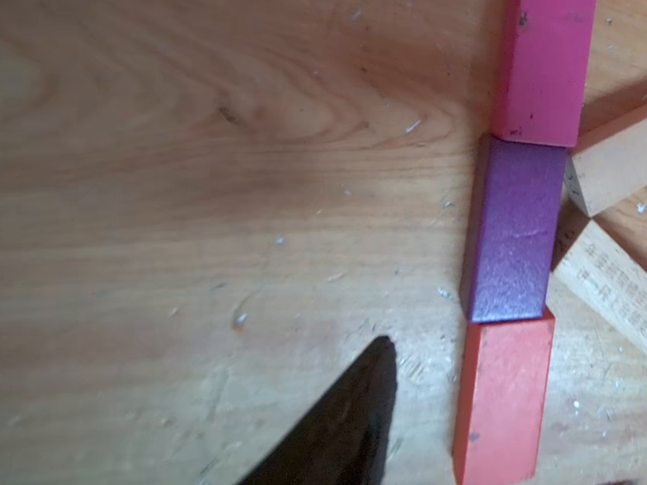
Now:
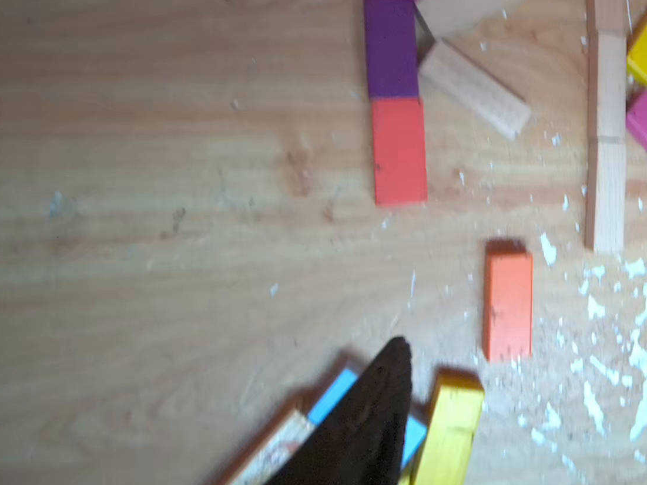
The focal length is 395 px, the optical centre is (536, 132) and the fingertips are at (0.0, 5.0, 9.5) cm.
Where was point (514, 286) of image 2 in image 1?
out of view
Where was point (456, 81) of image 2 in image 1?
[602, 287]
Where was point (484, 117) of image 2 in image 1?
[631, 337]
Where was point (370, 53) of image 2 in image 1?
[484, 237]
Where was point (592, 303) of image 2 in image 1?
out of view
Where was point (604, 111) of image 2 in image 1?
out of view
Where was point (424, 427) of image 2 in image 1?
out of view
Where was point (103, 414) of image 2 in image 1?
out of view
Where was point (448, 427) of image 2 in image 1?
out of view
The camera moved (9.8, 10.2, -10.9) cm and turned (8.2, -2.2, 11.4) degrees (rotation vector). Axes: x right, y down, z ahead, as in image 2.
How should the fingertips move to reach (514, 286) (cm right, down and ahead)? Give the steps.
Match in image 1: out of view, so can't triangulate
Estimated depth: about 25.7 cm
Right of the camera: about -1.4 cm
Down from the camera: about 9.4 cm
Offset = (right, down, depth) - fingertips = (-1.4, 9.4, 25.7) - (0.0, 5.0, 9.5) = (-1.4, 4.4, 16.2) cm
If I closed now, would that point be between the fingertips? no
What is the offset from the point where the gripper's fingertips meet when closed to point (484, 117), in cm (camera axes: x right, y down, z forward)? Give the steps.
Match in image 1: (631, 337)
Lens distortion: small
Without the rotation = (631, 337) rotated by (-8.2, 2.2, -11.4) degrees = (705, 390)
Shift in y = 390 - 117 = 273 px
Pixels from centre = 390 - 132 = 258 px
Depth = (focal length * move down - pixels from centre * move ahead) / shift = (395 * 10.2 - 258 * (-10.9)) / 273 = (4029 - (-2812.2)) / 273 = 6841.2 / 273 = 25.1 cm
Right of the camera = (x - centre x) * depth / focal length = (484 - 536) * 25.1 / 395 = -3.3 cm
Down from the camera = (y - centre y) * depth / focal length = (117 - 132) * 25.1 / 395 = -1.0 cm
Offset = (right, down, depth) - fingertips = (-3.3, -1.0, 25.1) - (0.0, 5.0, 9.5) = (-3.3, -6.0, 15.6) cm
If I closed now, would that point be between the fingertips? no
